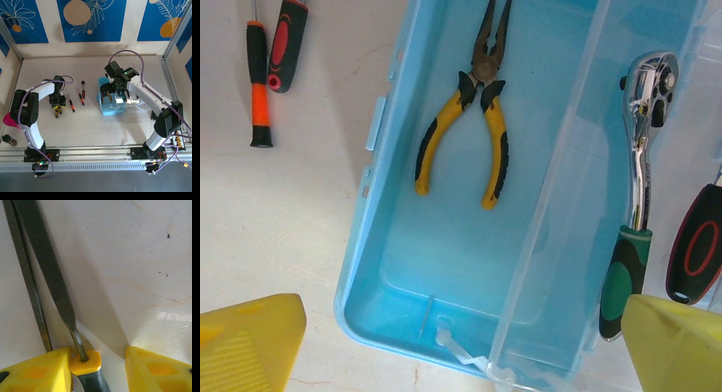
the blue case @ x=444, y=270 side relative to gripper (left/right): left
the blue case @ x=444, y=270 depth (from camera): 26.2cm
